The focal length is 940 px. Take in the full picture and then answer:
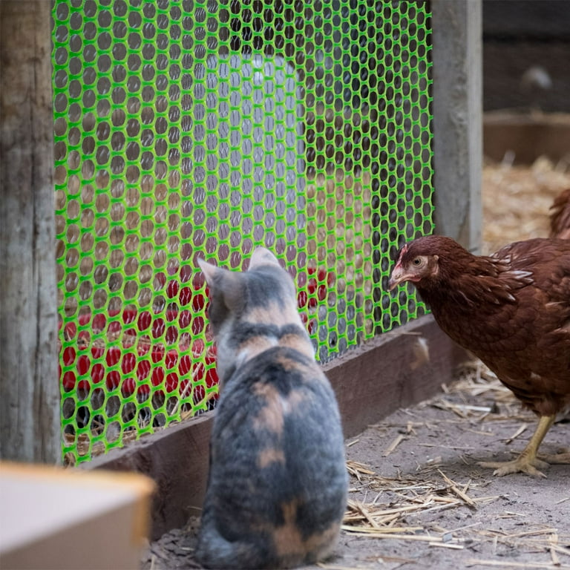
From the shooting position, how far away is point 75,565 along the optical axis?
163 centimetres

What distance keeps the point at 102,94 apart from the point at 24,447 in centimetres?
96

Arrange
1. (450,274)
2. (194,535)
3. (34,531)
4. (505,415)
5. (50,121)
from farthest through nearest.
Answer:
1. (505,415)
2. (450,274)
3. (194,535)
4. (50,121)
5. (34,531)

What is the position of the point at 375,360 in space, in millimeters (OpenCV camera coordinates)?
(378, 316, 3930)

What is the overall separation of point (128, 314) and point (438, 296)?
1.18m

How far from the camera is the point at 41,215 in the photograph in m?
2.33

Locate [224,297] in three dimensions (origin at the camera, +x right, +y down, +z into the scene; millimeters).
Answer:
(-168, 36, 2607)

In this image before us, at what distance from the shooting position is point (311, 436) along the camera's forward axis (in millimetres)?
2396

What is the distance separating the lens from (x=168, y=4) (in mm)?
2768

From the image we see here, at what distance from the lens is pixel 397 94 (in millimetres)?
4156

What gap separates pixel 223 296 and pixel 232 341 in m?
0.13

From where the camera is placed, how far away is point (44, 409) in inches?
93.9

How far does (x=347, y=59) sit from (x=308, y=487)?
2.01 m

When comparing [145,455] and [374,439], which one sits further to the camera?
[374,439]

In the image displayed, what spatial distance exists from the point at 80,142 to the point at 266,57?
39.1 inches

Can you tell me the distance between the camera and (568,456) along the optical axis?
3.68m

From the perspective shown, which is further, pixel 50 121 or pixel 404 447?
pixel 404 447

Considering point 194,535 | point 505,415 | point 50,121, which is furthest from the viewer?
point 505,415

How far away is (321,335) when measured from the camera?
3701mm

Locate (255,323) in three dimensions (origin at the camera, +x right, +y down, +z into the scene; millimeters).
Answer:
(-81, 108, 2596)

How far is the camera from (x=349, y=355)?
3.78m

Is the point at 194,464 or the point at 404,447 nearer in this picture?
the point at 194,464

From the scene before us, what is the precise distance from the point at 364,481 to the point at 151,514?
92 centimetres
